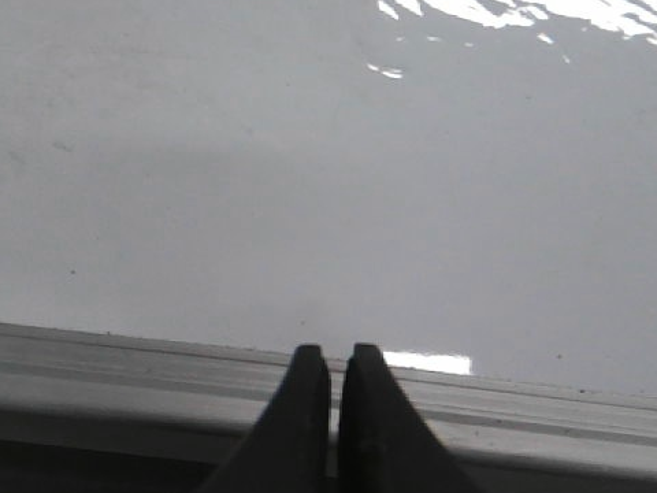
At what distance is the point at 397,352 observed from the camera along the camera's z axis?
0.179 meters

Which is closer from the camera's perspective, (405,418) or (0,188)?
(405,418)

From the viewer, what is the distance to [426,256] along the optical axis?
17.9 cm

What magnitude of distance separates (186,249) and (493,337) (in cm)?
8.4

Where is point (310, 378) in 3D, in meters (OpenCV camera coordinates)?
(-0.003, 0.019, 0.099)

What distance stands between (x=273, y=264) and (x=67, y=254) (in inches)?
2.11

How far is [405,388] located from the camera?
176 millimetres

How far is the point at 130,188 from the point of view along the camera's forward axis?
0.180 meters

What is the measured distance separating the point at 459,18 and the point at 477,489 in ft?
0.464

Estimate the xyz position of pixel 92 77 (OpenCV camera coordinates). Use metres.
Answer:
(-0.064, -0.046, 0.183)

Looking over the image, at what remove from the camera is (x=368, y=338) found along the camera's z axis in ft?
0.587

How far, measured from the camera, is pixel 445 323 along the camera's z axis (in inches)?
7.01

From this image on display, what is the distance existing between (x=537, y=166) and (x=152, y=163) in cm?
10.3

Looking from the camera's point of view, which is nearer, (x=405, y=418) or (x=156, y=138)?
(x=405, y=418)

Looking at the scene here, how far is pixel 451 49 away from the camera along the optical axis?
182mm

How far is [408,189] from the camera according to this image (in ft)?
0.590

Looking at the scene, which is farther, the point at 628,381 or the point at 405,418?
the point at 628,381

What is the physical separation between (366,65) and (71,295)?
99 mm

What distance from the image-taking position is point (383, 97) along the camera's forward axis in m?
0.181

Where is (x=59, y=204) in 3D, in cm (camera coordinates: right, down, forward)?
(-7.1, -1.1, 18.0)

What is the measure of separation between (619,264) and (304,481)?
131mm
